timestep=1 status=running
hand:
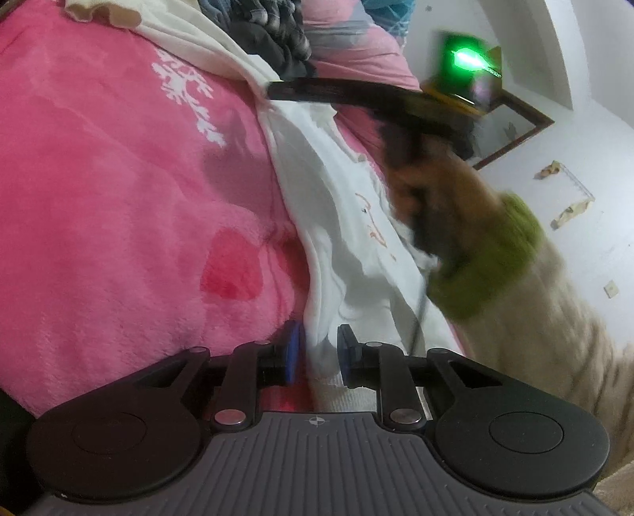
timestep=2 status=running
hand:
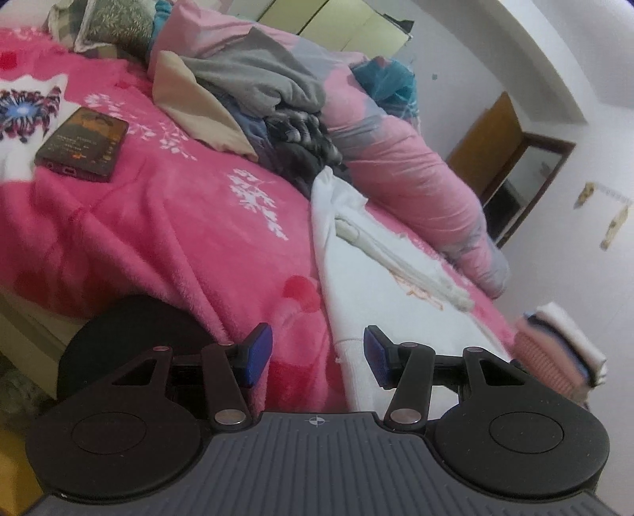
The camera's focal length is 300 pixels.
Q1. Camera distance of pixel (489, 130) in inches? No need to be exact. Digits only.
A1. 85

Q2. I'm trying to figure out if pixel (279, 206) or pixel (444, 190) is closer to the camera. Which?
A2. pixel (279, 206)

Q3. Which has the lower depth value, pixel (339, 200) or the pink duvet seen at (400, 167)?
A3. pixel (339, 200)

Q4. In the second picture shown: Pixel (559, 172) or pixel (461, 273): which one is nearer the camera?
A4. pixel (461, 273)

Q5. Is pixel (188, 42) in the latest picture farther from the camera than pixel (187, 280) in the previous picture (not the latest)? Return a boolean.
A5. True

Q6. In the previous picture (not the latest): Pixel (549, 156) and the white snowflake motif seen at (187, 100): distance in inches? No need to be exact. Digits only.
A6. 98

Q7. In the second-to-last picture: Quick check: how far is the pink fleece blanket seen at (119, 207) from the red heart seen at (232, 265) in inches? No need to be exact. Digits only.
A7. 2

